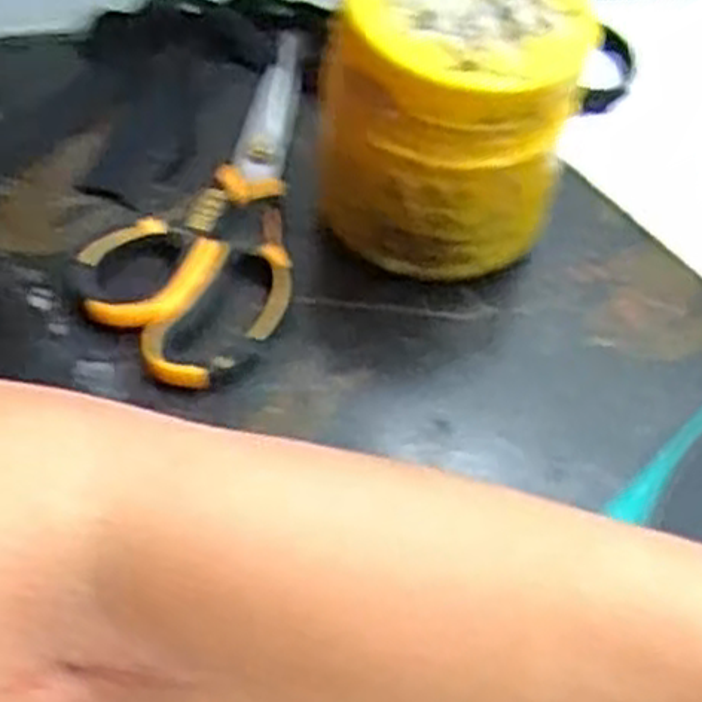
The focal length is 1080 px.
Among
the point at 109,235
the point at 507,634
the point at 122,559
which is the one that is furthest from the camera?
the point at 109,235

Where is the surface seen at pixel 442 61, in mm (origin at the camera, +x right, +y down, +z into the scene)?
(30, -95, 363)

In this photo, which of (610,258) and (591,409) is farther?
(610,258)

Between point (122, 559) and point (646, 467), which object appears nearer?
point (122, 559)

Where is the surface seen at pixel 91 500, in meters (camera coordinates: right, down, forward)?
(-0.052, 0.030, 0.216)

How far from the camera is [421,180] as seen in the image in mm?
390

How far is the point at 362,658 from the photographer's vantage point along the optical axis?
0.23m

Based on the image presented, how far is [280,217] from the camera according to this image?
0.45 meters

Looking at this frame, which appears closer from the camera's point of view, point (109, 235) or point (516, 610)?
point (516, 610)

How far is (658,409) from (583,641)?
0.18 meters

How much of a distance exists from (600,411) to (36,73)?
30.3 centimetres

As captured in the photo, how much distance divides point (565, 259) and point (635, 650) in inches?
9.31

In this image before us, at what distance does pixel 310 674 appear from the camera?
0.752 feet

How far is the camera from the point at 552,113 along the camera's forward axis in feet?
1.24

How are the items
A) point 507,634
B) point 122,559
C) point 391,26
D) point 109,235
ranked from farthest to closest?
point 109,235, point 391,26, point 507,634, point 122,559

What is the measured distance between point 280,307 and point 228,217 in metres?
0.05

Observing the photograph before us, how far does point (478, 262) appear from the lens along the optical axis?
16.79 inches

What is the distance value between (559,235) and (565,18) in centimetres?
9.9

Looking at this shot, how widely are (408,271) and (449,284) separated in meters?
0.02

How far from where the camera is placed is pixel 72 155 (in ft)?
1.57

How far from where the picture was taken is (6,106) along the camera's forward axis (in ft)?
1.64

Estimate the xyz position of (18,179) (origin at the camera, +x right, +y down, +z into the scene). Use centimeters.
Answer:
(-14.3, -7.3, 47.4)

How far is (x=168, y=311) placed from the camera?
418 mm
